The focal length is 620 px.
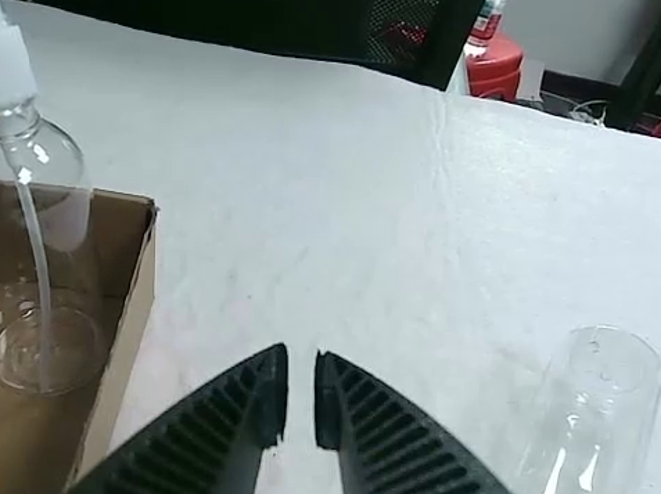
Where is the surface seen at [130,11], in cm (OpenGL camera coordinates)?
(-17.7, 20.9, -56.5)

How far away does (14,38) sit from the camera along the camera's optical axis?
5.89 inches

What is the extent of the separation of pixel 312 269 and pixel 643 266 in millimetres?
185

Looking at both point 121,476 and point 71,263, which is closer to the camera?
point 121,476

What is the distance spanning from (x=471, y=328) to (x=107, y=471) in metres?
0.21

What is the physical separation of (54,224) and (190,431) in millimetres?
98

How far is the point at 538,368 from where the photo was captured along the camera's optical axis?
27.1cm

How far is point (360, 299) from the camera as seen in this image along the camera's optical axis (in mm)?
282

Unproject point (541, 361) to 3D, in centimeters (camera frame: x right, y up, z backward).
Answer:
(9.3, -5.1, -27.4)

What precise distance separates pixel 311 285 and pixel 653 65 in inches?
78.10

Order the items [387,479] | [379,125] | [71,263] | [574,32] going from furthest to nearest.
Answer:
[574,32] > [379,125] > [71,263] > [387,479]

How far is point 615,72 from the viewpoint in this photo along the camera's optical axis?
210.0cm

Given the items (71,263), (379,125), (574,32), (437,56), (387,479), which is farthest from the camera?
(574,32)

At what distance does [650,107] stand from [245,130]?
1967mm

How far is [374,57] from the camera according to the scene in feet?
1.94

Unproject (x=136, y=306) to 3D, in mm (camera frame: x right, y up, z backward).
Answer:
(-66, -20, -213)

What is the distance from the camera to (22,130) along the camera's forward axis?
0.16 m

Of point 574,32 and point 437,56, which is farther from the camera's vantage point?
point 574,32

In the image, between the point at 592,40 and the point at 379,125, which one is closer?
the point at 379,125

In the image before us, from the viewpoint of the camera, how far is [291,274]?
28.6 centimetres

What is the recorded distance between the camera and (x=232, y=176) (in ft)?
1.09

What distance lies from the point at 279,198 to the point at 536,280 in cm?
13.8

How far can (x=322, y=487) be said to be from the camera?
0.697 feet
